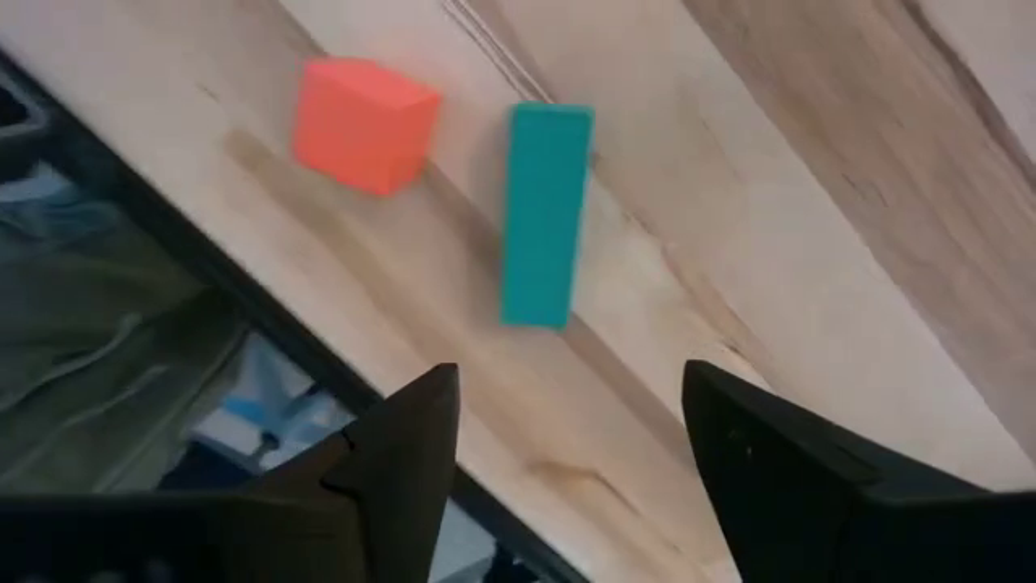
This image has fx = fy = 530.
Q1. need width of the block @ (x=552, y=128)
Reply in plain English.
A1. About 2.4 centimetres.

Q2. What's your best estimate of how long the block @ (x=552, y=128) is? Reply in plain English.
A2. Roughly 7.2 centimetres at its longest.

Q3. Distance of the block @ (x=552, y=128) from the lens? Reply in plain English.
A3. I'd estimate 15.5 centimetres.

